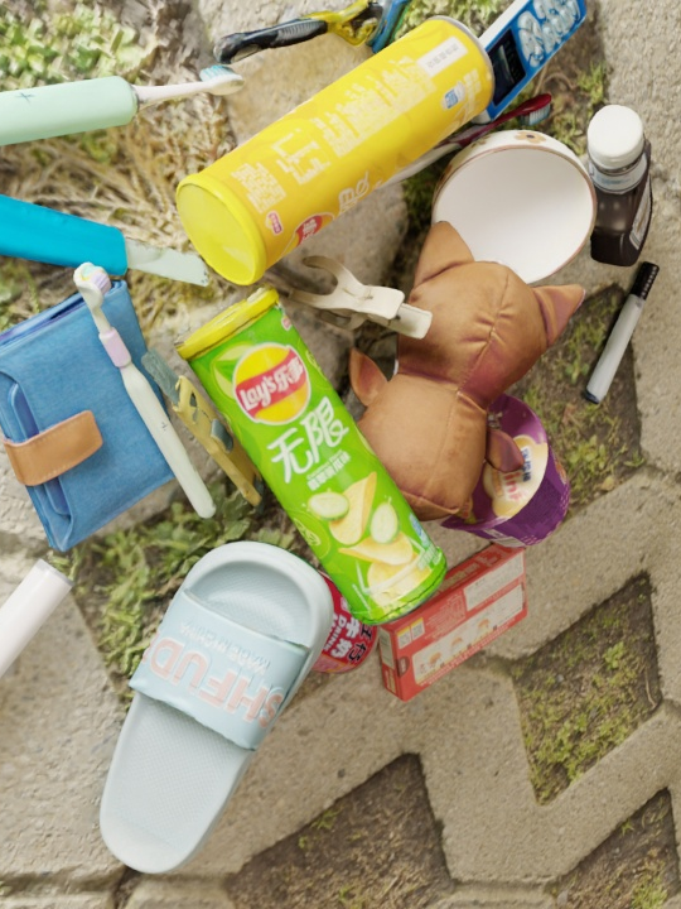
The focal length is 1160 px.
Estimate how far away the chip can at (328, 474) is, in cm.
72.1
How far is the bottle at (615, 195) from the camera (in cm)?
85.1
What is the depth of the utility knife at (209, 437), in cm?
72.0
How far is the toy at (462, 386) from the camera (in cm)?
80.6
